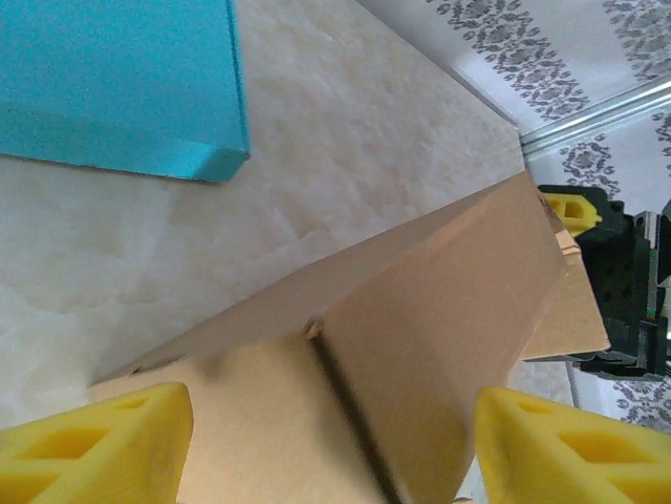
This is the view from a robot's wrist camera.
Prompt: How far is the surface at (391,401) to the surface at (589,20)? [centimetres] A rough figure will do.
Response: 60 cm.

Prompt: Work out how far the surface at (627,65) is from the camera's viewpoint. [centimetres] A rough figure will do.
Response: 58 cm.

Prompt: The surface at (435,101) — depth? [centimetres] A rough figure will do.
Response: 49 cm.

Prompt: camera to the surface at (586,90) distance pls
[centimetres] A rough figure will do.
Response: 63 cm.

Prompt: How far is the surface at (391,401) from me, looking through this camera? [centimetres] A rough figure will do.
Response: 9 cm.

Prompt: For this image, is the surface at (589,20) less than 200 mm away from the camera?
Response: No.

